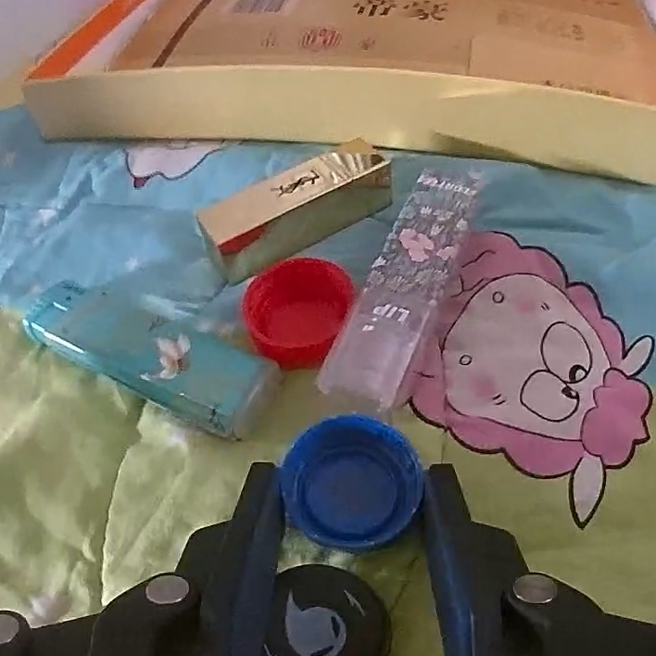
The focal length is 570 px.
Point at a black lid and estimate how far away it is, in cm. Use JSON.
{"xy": [328, 639], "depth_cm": 10.1}
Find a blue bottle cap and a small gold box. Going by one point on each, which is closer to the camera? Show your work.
Blue bottle cap: at (348, 476), depth ≈ 12.4 cm
Small gold box: at (251, 230), depth ≈ 16.1 cm
Depths: 12.4 < 16.1
Answer: blue bottle cap
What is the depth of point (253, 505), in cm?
10.3
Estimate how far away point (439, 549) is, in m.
0.10
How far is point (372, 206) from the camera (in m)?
0.18
